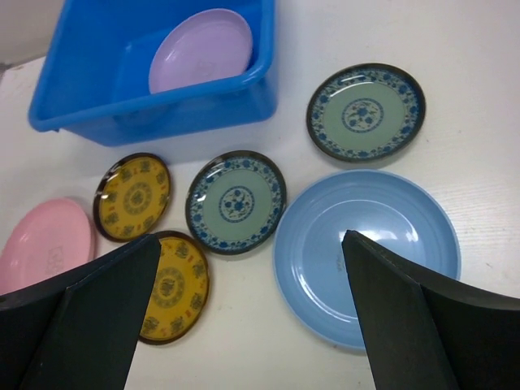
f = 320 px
Nudging the small teal patterned plate @ column 367, row 110 so it sits nearer the image's vertical centre line means moving it which way, left or right?
left
Between saying the small teal patterned plate @ column 367, row 110 is on the photo's right and saying it is on the photo's left, which is the mistake, the first or the second?
the second
If the wrist turned the camera toward the larger light blue plate @ column 376, row 203, would it be turning left or right?
right
